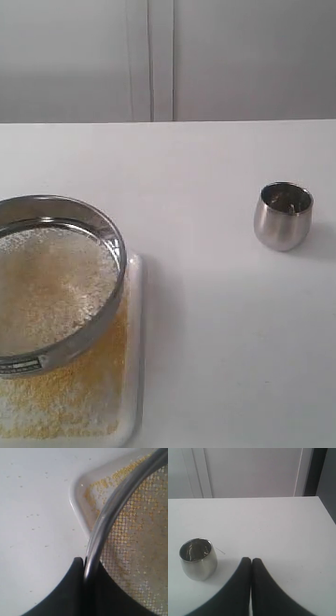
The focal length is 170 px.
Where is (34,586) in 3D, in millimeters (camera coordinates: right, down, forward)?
(-60, 66, 214)

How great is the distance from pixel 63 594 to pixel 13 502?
0.512 feet

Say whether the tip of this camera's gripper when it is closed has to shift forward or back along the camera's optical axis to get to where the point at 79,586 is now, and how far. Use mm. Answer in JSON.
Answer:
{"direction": "back", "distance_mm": 39}

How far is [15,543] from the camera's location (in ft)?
0.673

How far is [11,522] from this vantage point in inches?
7.94

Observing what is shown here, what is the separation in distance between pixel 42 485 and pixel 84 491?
0.049 metres

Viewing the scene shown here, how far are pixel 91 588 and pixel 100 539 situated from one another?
0.085ft

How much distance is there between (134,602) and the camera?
0.070 metres

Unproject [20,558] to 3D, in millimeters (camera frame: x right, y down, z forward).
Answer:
(-76, 31, 208)

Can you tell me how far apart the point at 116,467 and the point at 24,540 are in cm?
13.7

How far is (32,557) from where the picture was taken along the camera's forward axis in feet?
0.685

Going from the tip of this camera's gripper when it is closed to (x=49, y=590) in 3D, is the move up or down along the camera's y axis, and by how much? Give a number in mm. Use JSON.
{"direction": "down", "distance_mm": 45}

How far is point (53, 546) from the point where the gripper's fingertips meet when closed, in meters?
0.096

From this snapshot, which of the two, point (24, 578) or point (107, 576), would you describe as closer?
point (107, 576)

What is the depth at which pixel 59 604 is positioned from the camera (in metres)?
0.067

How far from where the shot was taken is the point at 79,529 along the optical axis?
8.09 inches

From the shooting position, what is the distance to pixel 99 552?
0.094m

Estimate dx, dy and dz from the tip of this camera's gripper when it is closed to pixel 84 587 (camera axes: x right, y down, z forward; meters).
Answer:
(-0.002, 0.002, -0.030)

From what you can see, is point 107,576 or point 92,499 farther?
point 92,499

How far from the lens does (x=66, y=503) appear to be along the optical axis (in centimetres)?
20.1

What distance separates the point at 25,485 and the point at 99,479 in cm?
8.6

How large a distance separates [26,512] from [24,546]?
1.57 inches

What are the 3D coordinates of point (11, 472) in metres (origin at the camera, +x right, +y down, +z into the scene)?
(-0.082, -0.068, 0.194)

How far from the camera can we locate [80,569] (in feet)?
0.322

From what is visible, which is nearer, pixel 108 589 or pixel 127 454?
pixel 108 589
